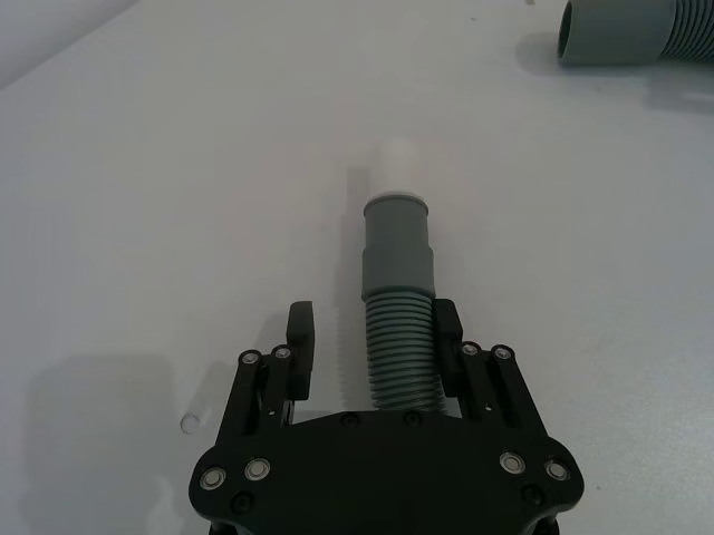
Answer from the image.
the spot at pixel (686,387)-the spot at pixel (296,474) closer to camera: the spot at pixel (296,474)
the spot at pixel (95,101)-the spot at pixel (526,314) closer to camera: the spot at pixel (526,314)
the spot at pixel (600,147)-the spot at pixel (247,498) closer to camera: the spot at pixel (247,498)
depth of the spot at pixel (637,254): 174 mm
